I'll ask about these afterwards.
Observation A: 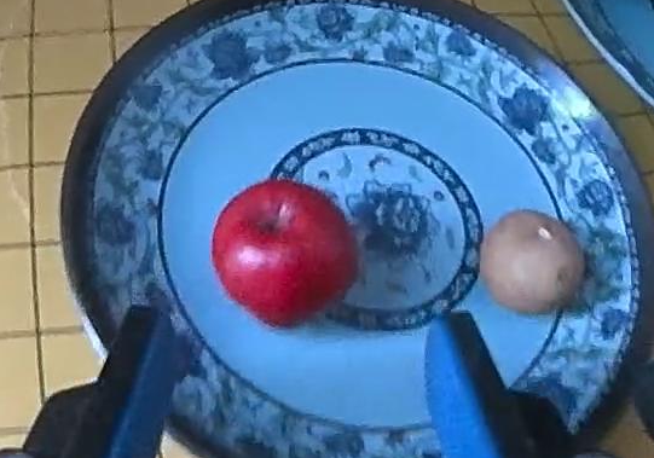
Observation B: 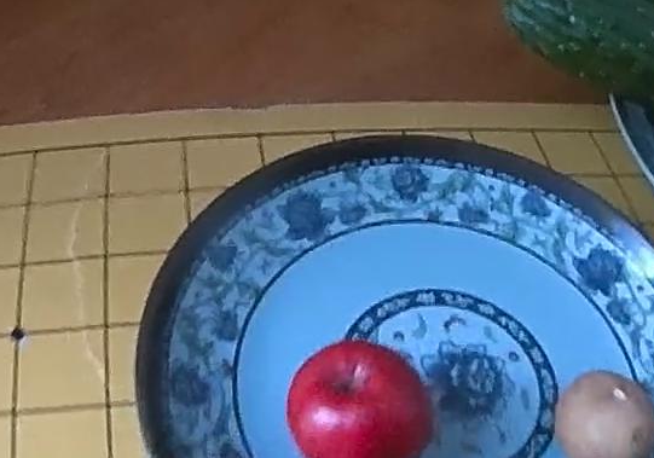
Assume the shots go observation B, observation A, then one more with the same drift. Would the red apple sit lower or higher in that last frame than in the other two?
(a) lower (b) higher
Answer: b
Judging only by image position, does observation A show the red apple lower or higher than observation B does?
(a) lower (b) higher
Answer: b
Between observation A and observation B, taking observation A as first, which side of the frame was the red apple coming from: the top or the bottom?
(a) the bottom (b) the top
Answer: b
